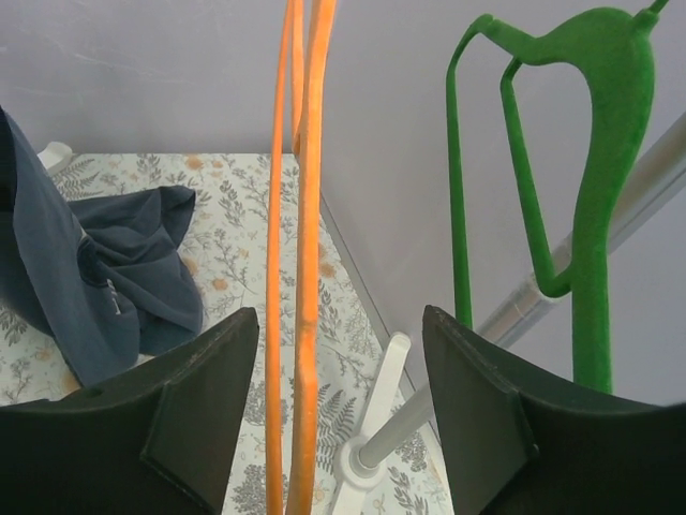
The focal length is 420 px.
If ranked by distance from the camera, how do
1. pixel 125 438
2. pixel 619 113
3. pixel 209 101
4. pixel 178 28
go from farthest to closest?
pixel 209 101, pixel 178 28, pixel 619 113, pixel 125 438

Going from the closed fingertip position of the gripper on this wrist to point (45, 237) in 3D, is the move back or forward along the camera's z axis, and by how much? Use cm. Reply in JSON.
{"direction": "forward", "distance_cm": 16.4}

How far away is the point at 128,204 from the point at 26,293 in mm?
230

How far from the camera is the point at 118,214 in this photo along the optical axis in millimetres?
579

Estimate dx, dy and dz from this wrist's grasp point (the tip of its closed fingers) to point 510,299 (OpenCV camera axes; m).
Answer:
(0.098, 0.003, 0.093)

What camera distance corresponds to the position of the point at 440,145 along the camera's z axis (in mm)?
508

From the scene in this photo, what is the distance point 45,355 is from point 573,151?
0.574m

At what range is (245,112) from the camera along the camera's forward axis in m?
0.738

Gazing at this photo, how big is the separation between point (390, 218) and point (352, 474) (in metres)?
0.337

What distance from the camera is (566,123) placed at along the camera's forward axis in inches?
14.56

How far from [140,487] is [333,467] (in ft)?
1.499

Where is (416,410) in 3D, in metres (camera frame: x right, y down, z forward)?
(0.060, 0.121, 0.345)

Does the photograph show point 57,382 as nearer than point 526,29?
No

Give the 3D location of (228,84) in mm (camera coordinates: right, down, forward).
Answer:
(-188, -291, 686)

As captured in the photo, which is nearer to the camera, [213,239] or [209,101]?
[213,239]

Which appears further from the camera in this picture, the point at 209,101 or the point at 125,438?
the point at 209,101

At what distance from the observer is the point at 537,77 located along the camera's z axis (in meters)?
0.388

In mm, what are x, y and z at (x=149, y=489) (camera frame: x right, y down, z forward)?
(-33, 38, 70)

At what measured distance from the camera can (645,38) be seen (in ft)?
0.464

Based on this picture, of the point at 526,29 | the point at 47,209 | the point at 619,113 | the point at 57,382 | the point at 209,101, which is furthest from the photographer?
the point at 209,101

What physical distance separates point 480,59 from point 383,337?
0.386m

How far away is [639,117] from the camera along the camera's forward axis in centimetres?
13.8

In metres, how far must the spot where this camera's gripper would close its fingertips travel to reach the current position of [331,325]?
0.457

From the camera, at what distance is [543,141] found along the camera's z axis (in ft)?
1.277

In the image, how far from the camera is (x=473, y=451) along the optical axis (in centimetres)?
9.5

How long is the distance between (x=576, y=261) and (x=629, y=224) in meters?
0.053

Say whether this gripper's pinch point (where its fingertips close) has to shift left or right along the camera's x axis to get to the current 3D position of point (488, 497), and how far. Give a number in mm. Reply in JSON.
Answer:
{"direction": "right", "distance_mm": 31}
